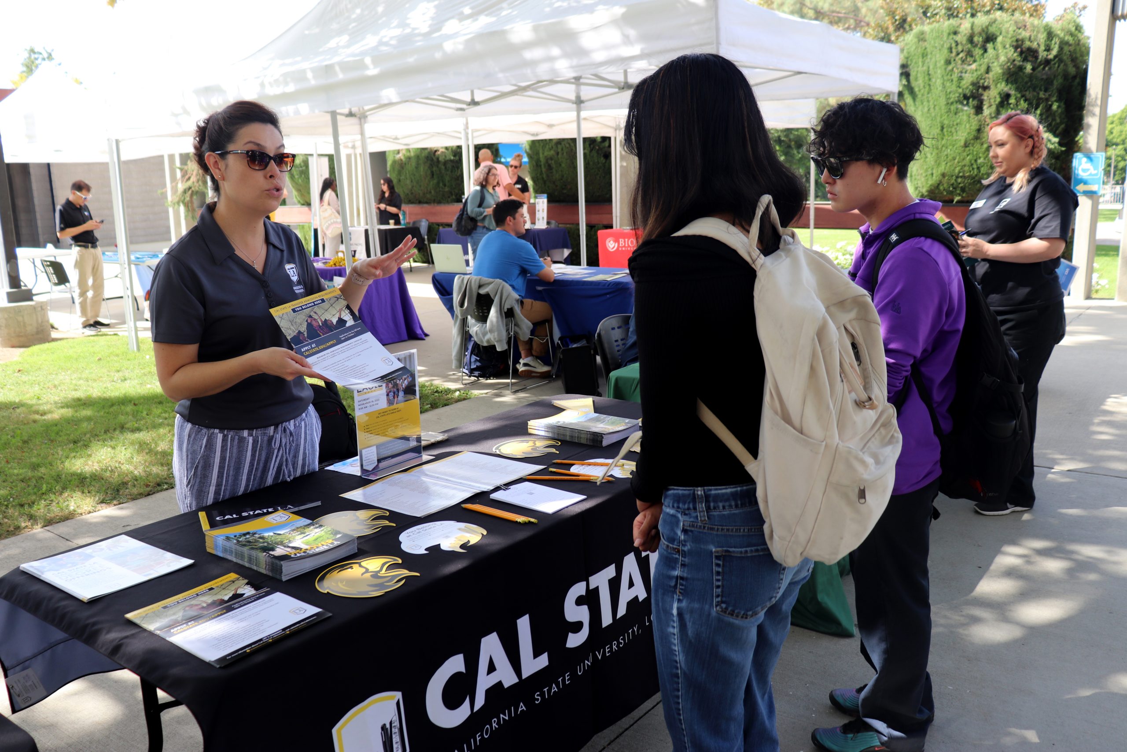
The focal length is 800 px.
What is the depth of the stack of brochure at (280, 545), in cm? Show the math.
Edges: (205, 532), (356, 549)
Actual size across the view ≈ 32.1 cm
Size in pixels = √((356 − 205)² + (549 − 532)²) = 152 px
Depth = focal length × actual size / size in pixels = 800 × 32.1 / 152 = 168.9 cm
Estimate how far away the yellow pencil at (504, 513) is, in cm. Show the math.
Edges: (463, 504), (536, 523)
Actual size across the view ≈ 18.0 cm
Size in pixels = √((536 − 463)² + (523 − 504)²) = 75 px
Depth = focal length × actual size / size in pixels = 800 × 18.0 / 75 = 192.0 cm
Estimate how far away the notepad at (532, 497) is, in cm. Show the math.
Edges: (490, 494), (586, 497)
Actual size across the view ≈ 24.1 cm
Size in pixels = √((586 − 490)² + (497 − 494)²) = 96 px
Depth = focal length × actual size / size in pixels = 800 × 24.1 / 96 = 200.8 cm
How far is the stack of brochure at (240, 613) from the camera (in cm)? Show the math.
Edges: (125, 615), (329, 615)
Actual size across the view ≈ 36.6 cm
Size in pixels = 329 − 125 = 204 px
Depth = focal length × actual size / size in pixels = 800 × 36.6 / 204 = 143.5 cm
